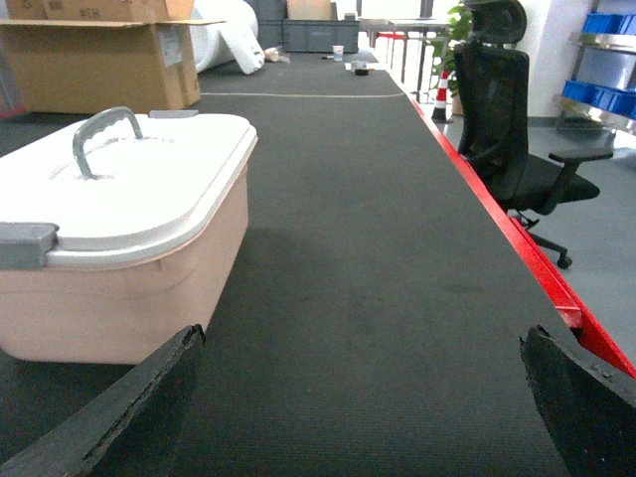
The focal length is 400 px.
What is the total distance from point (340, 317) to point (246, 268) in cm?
14.7

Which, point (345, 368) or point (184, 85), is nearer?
point (345, 368)

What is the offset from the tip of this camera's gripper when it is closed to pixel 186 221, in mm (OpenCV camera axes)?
(-111, -43, 192)

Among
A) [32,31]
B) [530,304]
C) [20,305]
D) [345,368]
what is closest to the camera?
[20,305]

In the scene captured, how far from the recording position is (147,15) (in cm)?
112.6

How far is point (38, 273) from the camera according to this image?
0.931 ft

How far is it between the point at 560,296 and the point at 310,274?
0.985 ft

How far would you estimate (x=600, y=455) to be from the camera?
7.7cm

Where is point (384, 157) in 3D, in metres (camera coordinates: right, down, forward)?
(0.132, -0.204, 0.897)

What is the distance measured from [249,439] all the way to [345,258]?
0.883ft

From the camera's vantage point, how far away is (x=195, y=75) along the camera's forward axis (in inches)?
52.95

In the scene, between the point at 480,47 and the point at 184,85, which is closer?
the point at 184,85

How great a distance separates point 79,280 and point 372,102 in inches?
49.38

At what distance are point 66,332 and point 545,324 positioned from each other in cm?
46.0

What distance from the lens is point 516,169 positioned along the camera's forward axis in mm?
1605

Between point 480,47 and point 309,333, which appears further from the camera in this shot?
point 480,47

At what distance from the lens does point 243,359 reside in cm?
38.2

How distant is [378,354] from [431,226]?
0.958 feet

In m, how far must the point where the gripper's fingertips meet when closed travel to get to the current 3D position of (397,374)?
0.291

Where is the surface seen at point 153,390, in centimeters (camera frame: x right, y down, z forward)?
(-3.3, 2.8, 7.8)

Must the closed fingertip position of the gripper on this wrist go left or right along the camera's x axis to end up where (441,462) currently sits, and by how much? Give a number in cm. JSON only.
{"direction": "right", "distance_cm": 8.1}

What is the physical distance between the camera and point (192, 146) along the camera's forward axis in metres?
0.425

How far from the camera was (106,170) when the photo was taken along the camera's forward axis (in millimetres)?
365

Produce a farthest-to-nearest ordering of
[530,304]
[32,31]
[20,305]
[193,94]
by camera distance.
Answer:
[193,94] > [32,31] > [530,304] > [20,305]

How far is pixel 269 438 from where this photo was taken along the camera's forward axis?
12.70 inches

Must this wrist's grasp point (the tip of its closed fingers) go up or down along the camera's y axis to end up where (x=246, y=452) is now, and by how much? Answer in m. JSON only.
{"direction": "down", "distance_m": 0.139}

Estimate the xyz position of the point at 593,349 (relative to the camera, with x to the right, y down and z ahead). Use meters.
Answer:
(0.285, 0.107, 0.422)
